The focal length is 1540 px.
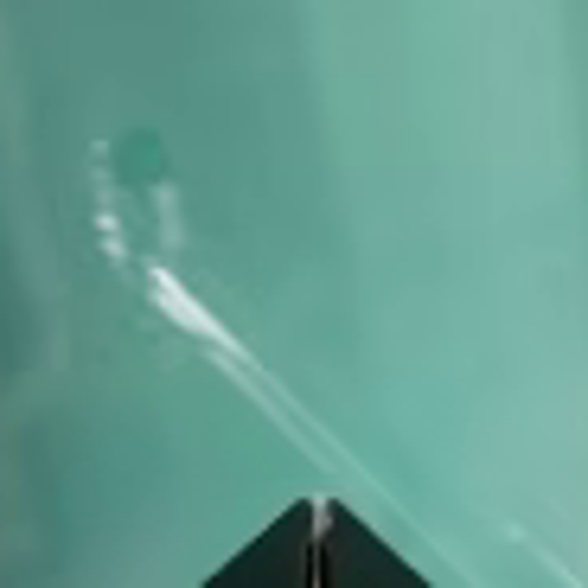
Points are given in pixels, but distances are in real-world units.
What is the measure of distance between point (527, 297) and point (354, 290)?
0.153 ft

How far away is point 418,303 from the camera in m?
0.369

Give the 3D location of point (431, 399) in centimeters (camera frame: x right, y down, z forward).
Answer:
(3.4, 2.6, 37.8)

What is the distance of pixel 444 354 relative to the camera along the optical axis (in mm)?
376

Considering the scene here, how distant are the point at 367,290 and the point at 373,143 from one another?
0.035 m

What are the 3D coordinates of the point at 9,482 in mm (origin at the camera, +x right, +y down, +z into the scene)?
(-64, 42, 345)

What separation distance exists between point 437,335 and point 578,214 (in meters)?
0.046

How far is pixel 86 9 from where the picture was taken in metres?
0.319

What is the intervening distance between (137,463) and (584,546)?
129mm

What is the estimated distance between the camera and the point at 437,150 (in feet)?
1.175

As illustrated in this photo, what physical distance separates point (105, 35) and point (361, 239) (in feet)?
0.255

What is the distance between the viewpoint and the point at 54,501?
351mm

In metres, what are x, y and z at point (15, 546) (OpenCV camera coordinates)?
(-0.063, 0.058, 0.351)

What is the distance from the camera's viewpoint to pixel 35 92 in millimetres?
321

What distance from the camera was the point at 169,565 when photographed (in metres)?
0.366

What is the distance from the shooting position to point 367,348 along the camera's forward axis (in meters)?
0.367

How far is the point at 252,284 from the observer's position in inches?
13.85

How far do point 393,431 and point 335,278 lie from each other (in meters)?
0.044
